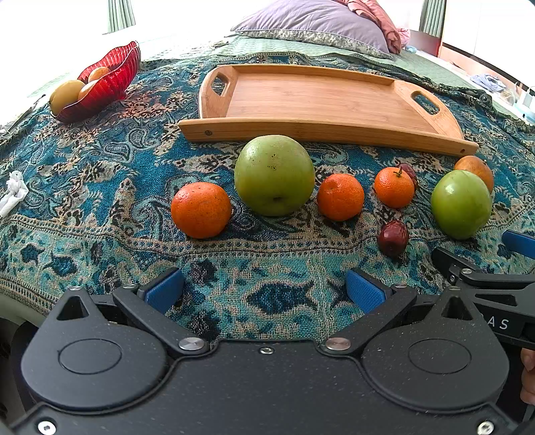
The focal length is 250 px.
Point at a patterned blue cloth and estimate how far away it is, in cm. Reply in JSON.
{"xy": [100, 207], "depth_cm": 17.8}
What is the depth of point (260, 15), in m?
0.823
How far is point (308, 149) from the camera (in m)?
0.245
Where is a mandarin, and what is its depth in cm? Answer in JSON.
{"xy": [201, 209], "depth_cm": 14.9}
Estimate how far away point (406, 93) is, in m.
0.365
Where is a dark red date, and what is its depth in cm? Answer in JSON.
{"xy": [393, 237], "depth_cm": 14.6}
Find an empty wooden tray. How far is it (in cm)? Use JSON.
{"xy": [321, 100], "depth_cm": 32.2}
